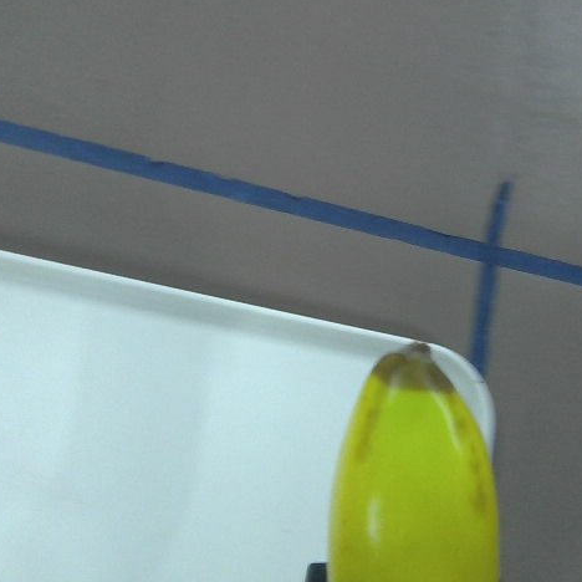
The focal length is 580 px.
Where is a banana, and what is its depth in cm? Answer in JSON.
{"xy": [414, 508], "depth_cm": 10.5}
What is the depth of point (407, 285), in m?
0.28
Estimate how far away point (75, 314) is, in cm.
25.0
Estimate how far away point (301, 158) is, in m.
0.28
